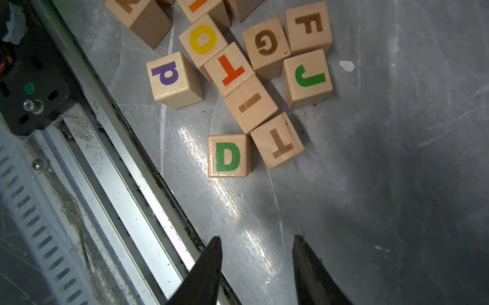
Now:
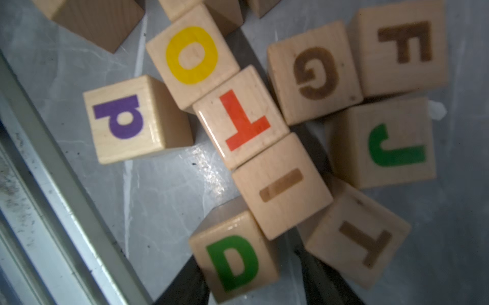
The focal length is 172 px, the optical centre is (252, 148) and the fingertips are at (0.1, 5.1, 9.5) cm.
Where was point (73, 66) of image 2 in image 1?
[129, 59]
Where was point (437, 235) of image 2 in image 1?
[358, 142]
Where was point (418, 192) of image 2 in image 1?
[343, 115]
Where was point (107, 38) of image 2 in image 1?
[153, 38]
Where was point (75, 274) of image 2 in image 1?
[128, 190]
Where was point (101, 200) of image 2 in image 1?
[145, 140]
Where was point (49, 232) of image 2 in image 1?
[112, 163]
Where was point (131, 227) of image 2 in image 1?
[164, 156]
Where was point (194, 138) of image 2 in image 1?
[203, 95]
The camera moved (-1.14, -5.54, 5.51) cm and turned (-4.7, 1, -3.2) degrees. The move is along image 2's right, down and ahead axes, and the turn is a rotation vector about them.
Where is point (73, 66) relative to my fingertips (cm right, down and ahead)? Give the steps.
In image 1: (129, 59)
Lens distortion: small
Corrected for the turn = (129, 59) rotated by (4.7, -1, 3.2) degrees = (124, 32)
Disparity in x = 124 - 73 = 51 px
Pixels from centre = 124 - 252 = -128 px
Depth = (focal length × move right - pixels from centre × move ahead) / disparity = (172 × (-1.14) - (-128) × 5.51) / 51 = (-196.08 - (-705.28)) / 51 = 509.2 / 51 = 10.0 cm
Right of the camera ≈ -10.4 cm
Down from the camera ≈ -4.5 cm
From the fingertips = (right, down, depth) - fingertips = (-10.4, -4.5, 10.0) - (0.1, 5.1, 9.5) = (-10.5, -9.6, 0.5) cm
If I closed now, would that point be between the fingertips? no
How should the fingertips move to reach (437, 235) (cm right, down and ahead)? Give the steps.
In image 1: (358, 142)
Lens distortion: small
Corrected for the turn = (358, 142) rotated by (4.7, -1, 3.2) degrees = (355, 134)
Disparity in y = 134 - 235 = -101 px
Pixels from centre = 134 - 148 = -14 px
Depth = (focal length × move down - pixels from centre × move ahead) / disparity = (172 × (-5.54) - (-14) × 5.51) / (-101) = (-952.88 - (-77.14)) / (-101) = -875.74 / (-101) = 8.7 cm
Right of the camera ≈ 9.4 cm
Down from the camera ≈ 4.2 cm
From the fingertips = (right, down, depth) - fingertips = (9.4, 4.2, 8.7) - (0.1, 5.1, 9.5) = (9.3, -0.9, -0.8) cm
If I closed now, would that point be between the fingertips? no
